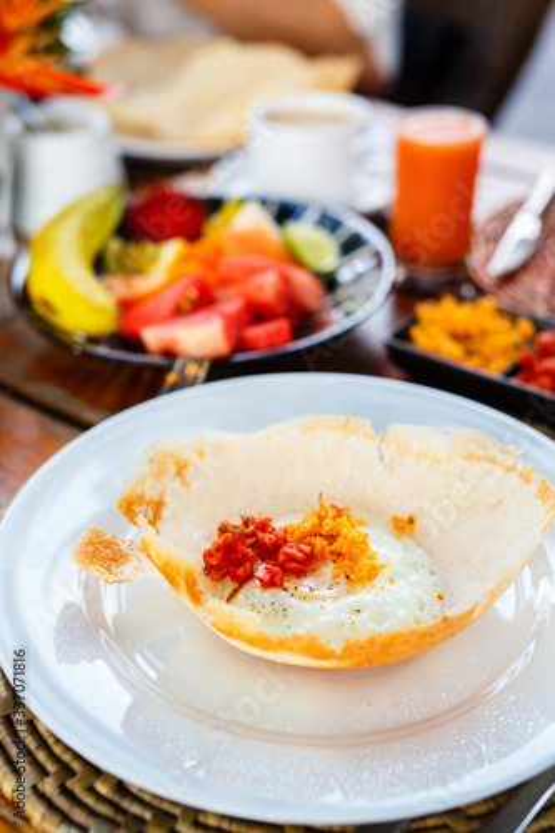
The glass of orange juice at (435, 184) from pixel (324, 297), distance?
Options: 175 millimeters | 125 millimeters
125 millimeters
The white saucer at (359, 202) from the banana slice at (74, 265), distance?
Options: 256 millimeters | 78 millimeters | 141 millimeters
256 millimeters
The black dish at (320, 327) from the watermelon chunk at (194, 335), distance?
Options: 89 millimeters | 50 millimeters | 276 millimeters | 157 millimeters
89 millimeters
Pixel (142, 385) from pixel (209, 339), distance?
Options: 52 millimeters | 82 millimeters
52 millimeters
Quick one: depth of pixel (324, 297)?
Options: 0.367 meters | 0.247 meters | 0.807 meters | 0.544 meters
0.807 meters
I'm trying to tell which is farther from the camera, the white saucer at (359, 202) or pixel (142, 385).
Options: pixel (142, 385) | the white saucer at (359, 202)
the white saucer at (359, 202)
